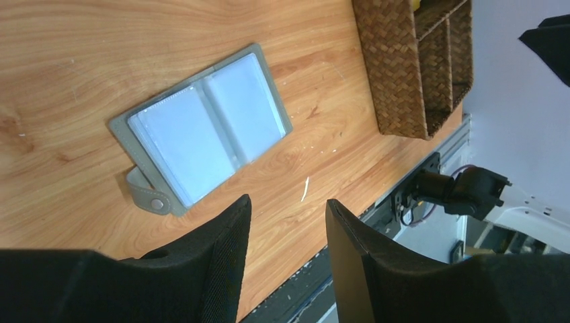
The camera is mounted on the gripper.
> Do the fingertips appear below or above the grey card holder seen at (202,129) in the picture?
The fingertips appear below the grey card holder seen at (202,129) in the picture.
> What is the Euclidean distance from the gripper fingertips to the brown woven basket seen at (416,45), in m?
About 0.303 meters.
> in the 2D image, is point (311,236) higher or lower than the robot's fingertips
Point (311,236) is lower in the 2D image.
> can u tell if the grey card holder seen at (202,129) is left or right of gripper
Going by the photo, left.
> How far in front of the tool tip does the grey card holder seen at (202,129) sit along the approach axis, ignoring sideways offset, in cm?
It's 11.2 centimeters.
